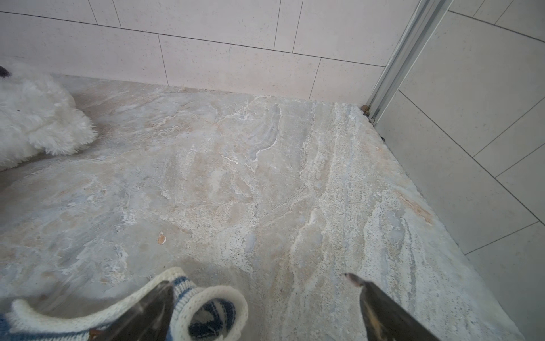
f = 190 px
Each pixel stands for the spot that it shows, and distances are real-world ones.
The segment joining the point at x=66, y=95 and the point at x=46, y=60 has a length of 237 mm.
Between the point at x=240, y=235 and the point at x=46, y=60, the nearer to the camera turns out to be the point at x=240, y=235.
By my estimate, the point at x=66, y=95 is 233 mm from the camera.
